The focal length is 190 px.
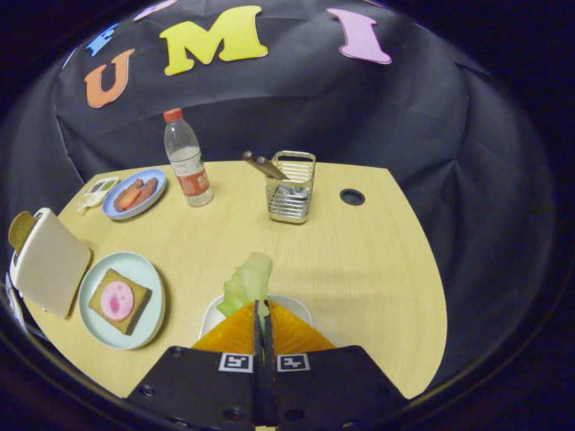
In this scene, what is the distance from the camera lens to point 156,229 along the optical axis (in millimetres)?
331

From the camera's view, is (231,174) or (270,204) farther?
(231,174)

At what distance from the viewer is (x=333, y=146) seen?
0.614 metres

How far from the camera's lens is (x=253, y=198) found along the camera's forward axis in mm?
410

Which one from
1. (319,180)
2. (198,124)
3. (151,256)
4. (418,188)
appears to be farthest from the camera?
(418,188)

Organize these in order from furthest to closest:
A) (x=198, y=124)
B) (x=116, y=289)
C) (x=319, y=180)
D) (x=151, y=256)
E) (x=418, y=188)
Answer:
(x=418, y=188)
(x=198, y=124)
(x=319, y=180)
(x=151, y=256)
(x=116, y=289)

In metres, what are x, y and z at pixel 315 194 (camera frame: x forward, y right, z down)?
(0.424, 0.064, -0.054)

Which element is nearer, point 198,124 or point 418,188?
point 198,124

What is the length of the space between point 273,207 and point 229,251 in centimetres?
11.5

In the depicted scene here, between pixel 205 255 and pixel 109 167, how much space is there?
2.781ft

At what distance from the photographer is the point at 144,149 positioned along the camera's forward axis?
0.577 metres

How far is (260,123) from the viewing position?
21.70 inches

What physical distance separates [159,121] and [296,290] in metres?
0.749

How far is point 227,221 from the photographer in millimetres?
358

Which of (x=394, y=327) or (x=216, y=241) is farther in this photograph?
(x=216, y=241)

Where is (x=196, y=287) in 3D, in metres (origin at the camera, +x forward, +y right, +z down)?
(0.244, -0.133, 0.123)

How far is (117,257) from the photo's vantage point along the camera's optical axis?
240 mm

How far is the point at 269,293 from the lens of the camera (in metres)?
0.248

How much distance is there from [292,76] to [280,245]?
0.540 m

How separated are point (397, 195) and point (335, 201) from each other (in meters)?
0.181

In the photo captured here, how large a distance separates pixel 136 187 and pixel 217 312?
1.528 feet

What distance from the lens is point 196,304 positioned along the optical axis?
0.725 ft

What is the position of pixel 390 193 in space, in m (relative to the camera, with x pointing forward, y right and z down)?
(0.436, 0.262, -0.064)
